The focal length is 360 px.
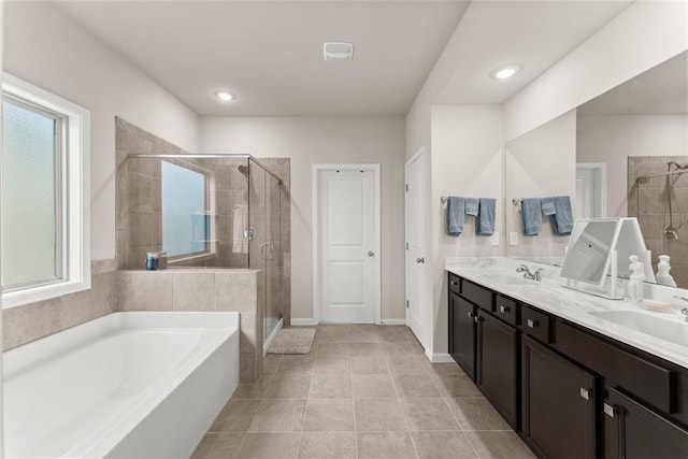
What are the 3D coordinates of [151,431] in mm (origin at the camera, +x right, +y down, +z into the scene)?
(-861, 902, 1615)

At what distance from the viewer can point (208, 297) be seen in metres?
2.83

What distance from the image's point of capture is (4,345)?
79.3 inches

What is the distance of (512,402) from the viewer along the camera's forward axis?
2096 mm

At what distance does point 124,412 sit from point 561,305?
2.09m

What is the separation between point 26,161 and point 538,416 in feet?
10.8

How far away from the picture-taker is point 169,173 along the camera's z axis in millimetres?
3168

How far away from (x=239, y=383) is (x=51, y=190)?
6.16ft

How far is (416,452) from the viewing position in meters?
2.05

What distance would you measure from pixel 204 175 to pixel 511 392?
2886 mm

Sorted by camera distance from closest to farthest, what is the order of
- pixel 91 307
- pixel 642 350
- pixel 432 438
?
pixel 642 350
pixel 432 438
pixel 91 307

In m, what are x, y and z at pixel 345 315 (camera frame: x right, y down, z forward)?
(0.02, 1.06, 4.45)

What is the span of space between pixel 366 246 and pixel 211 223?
188 centimetres

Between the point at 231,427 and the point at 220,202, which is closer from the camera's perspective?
the point at 231,427

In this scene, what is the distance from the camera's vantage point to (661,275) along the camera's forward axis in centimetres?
179

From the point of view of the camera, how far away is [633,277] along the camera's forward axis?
1834 millimetres

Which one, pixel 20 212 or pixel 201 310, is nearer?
pixel 20 212

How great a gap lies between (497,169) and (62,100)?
10.8ft

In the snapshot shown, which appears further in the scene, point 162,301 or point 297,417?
point 162,301

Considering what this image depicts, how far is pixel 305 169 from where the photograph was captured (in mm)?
4348

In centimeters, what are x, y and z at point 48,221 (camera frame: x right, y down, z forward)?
(-192, -5, 235)

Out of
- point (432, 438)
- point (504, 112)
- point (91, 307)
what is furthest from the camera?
point (504, 112)

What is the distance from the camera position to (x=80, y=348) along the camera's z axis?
2350 millimetres
